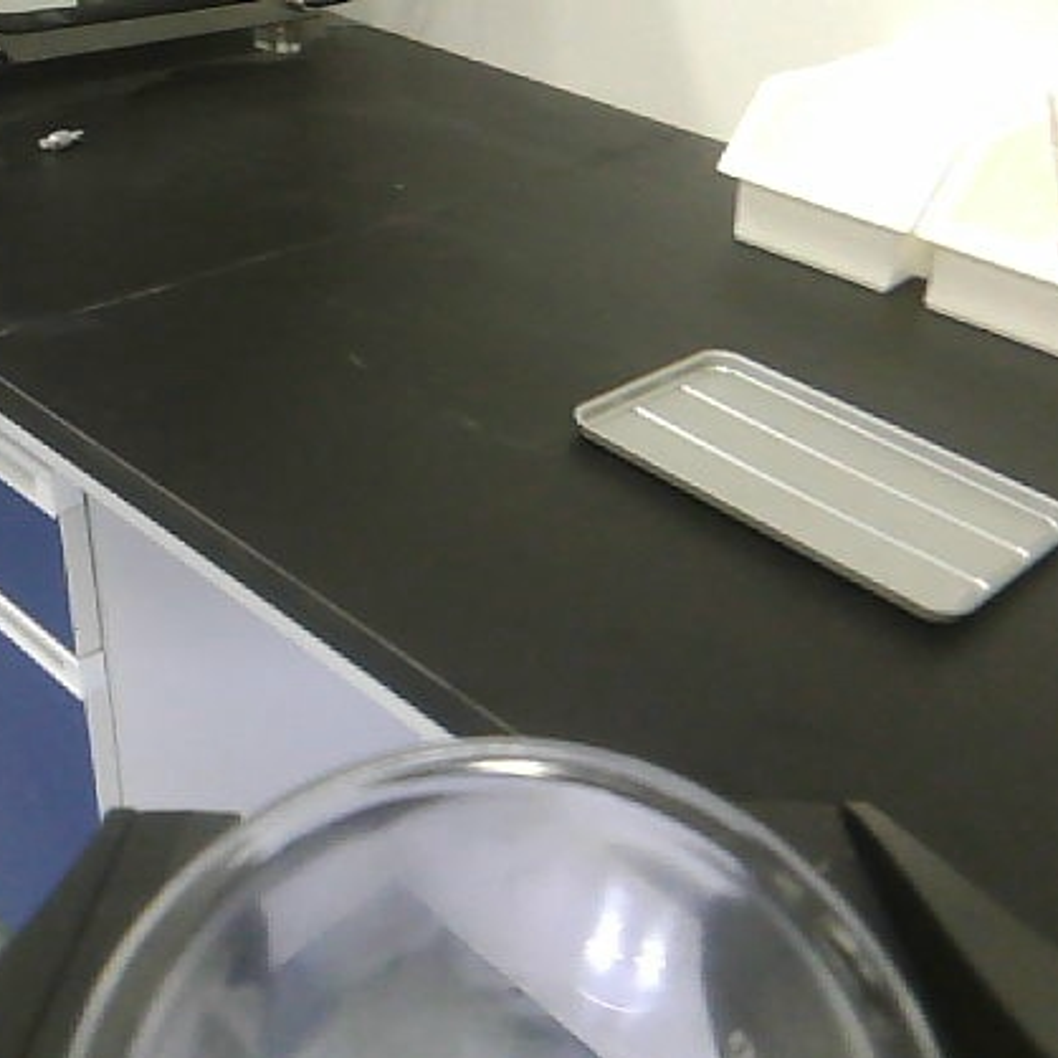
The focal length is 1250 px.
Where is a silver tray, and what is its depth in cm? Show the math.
Location: (912, 520)
Opposite edges: (620, 387), (1019, 572)
Apparent span = sqrt((1019 - 620)**2 + (572 - 387)**2) = 440 px
Actual span ~ 23.9 cm
Distance from the camera = focal length * actual span / apparent span = 1250 * 23.9 / 440 = 67.9 cm
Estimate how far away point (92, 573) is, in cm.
80.0
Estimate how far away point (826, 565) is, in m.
0.607
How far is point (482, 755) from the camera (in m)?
0.105
